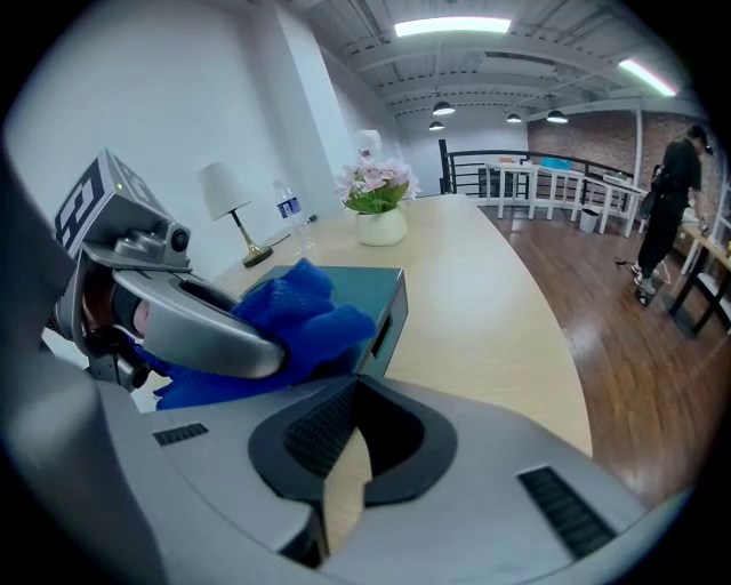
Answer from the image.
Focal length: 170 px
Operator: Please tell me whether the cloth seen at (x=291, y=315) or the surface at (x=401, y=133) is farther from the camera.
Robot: Between the cloth seen at (x=291, y=315) and the surface at (x=401, y=133), the object deeper in the scene is the surface at (x=401, y=133).
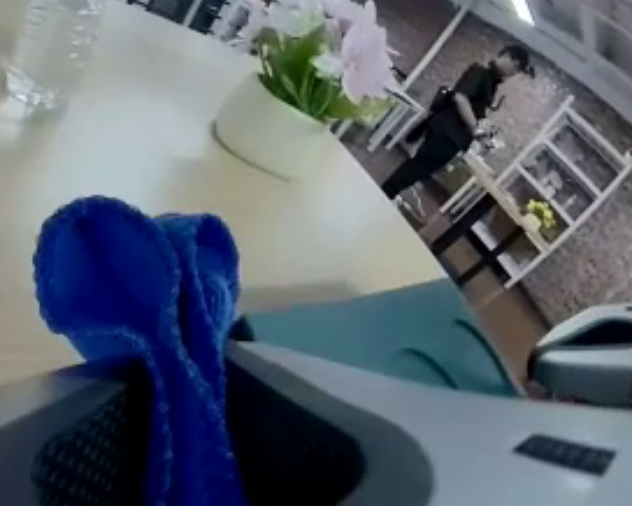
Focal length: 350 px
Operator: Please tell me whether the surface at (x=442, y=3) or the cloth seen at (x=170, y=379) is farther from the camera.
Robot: Between the surface at (x=442, y=3) and the cloth seen at (x=170, y=379), the object deeper in the scene is the surface at (x=442, y=3).
